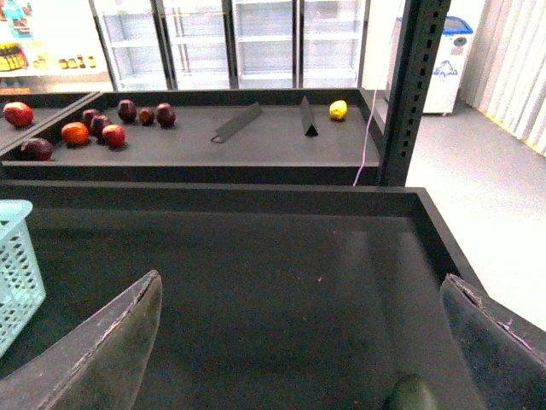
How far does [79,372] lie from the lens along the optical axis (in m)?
0.064

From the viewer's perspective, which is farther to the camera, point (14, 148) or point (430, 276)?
point (14, 148)

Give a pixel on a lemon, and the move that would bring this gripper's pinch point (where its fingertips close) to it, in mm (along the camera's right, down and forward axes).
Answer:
(339, 110), offset (249, -406, 1220)

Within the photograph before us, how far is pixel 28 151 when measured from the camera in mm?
1068

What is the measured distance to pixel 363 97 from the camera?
136.2 cm

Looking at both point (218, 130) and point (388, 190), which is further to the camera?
point (218, 130)

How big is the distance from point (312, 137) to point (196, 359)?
87.8cm

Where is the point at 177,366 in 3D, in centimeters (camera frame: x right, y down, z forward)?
(-14.2, 23.4, 50.1)

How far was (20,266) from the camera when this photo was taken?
1.801 ft

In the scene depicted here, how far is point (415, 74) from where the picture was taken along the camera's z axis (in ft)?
2.141

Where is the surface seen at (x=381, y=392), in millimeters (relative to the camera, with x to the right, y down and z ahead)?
(149, 251, 462)

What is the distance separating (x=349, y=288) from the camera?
0.626 m

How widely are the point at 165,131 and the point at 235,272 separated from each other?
32.55 inches

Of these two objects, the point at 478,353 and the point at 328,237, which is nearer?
the point at 478,353

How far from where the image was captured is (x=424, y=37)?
0.613m

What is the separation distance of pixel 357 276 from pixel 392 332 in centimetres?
13.1

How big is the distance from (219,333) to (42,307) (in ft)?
1.047

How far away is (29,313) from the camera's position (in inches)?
22.19
